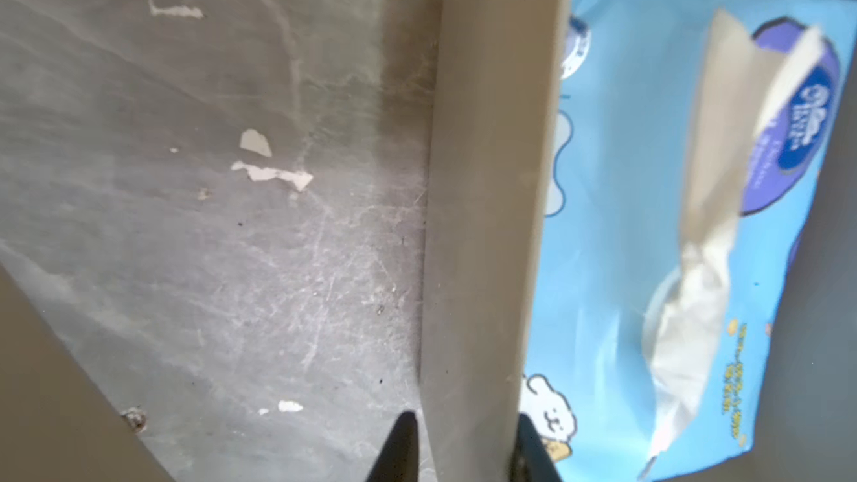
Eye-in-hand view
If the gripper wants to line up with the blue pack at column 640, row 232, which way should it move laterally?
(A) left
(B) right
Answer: B
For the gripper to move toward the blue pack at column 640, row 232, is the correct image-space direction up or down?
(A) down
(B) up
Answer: B
